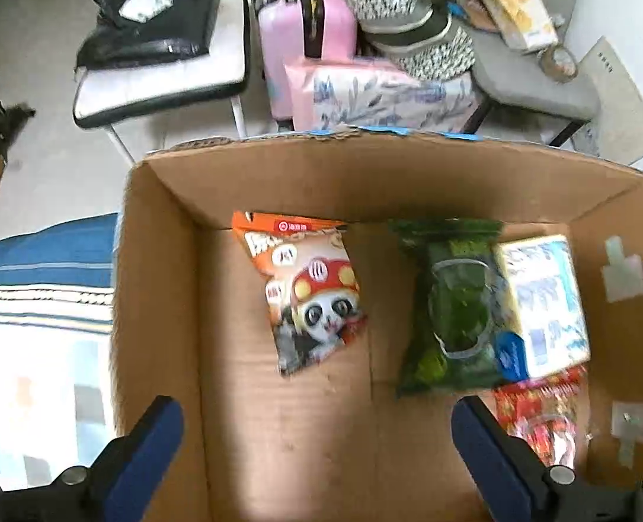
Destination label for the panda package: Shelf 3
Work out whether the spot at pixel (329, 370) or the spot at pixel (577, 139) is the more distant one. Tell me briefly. The spot at pixel (577, 139) is deeper.
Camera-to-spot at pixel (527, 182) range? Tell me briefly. The camera is 20.9cm from the spot at pixel (527, 182).
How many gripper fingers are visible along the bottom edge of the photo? Two gripper fingers are visible along the bottom edge.
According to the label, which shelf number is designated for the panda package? The panda package is designated for shelf 3.
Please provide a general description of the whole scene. The camera looks down into an open cardboard box holding several colourful packages, including one with a cartoon panda on the left and a dark green one towards the right. Outside the box, seats with various belongings on them stand at the top, and a striped blue and white fabric lies on the left. Dark gripper fingers appear at the bottom corners.
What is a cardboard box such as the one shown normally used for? A cardboard box is normally used for storing or transporting goods.
